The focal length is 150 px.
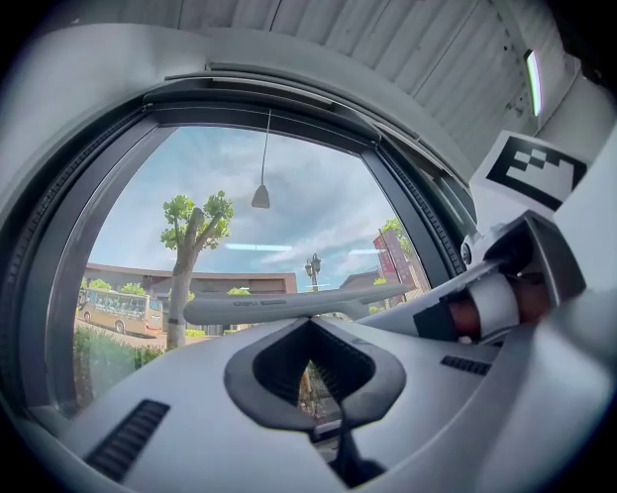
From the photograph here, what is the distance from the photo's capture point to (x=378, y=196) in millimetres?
463

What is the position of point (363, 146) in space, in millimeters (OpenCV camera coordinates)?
(204, -370, 472)

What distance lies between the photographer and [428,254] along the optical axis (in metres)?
0.315

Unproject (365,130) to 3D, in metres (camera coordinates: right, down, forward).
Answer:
(0.210, -0.425, 0.446)

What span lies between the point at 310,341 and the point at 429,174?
213.2cm

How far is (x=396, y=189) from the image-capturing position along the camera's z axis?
15.89 inches

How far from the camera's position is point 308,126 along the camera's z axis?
387mm

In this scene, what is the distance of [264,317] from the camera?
104 millimetres

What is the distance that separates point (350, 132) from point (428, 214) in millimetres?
365

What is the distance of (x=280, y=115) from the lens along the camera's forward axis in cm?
34.6

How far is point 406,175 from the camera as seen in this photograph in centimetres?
37.9

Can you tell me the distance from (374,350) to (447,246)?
36.7 centimetres

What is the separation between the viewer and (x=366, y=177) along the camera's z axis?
49.5 centimetres

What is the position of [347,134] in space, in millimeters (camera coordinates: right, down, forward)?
(130, -378, 425)

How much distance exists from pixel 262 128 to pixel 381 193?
18.06 inches

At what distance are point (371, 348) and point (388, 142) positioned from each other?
657 millimetres

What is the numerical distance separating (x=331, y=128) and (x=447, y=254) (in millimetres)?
487

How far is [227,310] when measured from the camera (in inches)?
3.79
